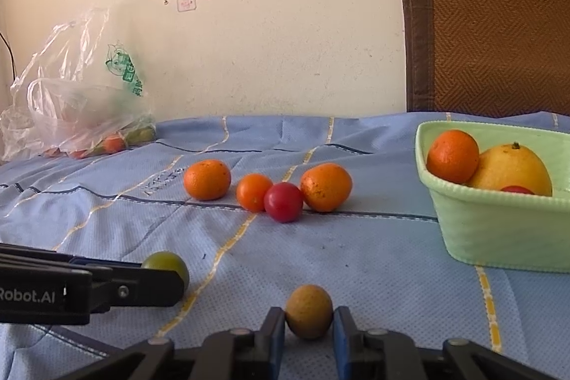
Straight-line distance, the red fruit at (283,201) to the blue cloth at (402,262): 0.093 m.
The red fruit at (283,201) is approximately 0.028 m in width.
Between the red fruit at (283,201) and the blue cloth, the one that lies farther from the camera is the red fruit.
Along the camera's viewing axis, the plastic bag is 0.456 m out.
